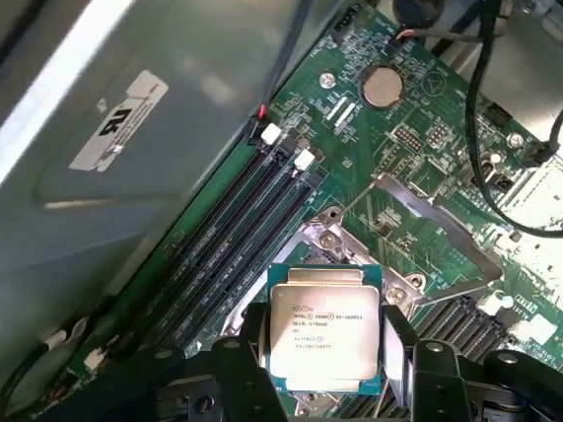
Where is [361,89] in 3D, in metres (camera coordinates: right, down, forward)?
(0.041, -0.063, 0.197)

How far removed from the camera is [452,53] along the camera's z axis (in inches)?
8.33

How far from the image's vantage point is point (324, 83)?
0.663ft

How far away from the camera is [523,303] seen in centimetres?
20.1

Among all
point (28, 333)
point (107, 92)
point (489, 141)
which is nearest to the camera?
point (107, 92)

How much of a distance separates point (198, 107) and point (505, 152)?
158 millimetres

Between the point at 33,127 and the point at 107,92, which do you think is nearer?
the point at 33,127

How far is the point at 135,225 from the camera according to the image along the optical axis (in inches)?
6.73

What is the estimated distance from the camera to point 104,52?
5.8 cm

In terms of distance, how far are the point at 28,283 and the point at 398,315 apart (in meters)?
0.123

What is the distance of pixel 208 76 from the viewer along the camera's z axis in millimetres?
126

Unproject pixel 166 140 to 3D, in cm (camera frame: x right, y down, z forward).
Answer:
(-3.9, -2.4, 13.3)

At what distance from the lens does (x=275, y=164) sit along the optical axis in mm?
201

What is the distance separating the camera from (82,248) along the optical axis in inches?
5.56

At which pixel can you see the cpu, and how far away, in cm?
(325,327), 14.0 cm

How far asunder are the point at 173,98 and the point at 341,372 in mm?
108

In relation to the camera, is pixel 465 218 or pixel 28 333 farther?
pixel 465 218

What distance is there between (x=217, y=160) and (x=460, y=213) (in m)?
0.131
